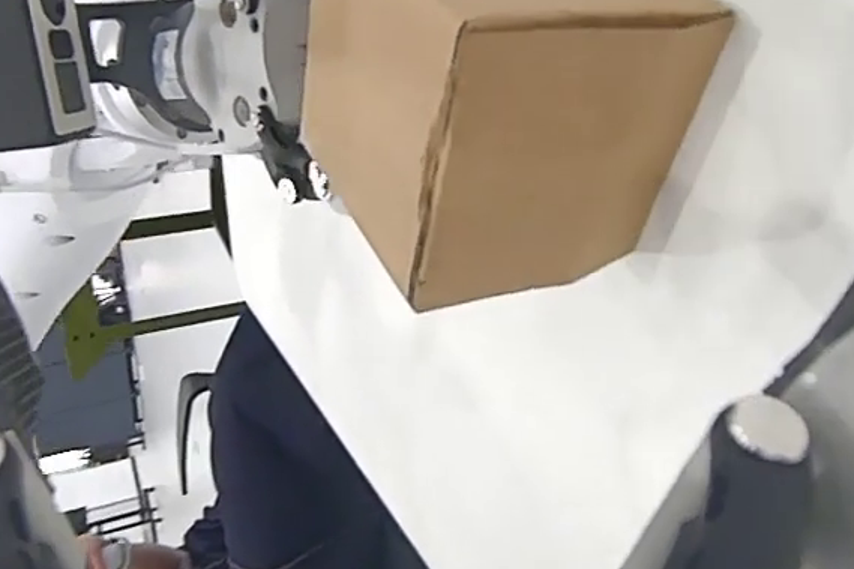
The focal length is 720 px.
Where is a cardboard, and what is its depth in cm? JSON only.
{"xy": [505, 75], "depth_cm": 16.0}
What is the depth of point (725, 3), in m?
0.177
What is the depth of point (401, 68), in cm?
17.5
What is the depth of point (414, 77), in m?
0.169
